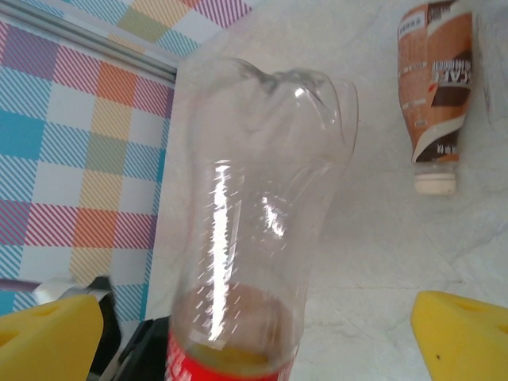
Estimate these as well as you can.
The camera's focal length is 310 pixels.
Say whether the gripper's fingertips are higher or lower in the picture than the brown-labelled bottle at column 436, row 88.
In the picture, the gripper's fingertips appear lower than the brown-labelled bottle at column 436, row 88.
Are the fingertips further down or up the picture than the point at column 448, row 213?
The fingertips are further down in the picture.
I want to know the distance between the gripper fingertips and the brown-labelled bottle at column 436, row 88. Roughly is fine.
About 25 centimetres from the brown-labelled bottle at column 436, row 88.
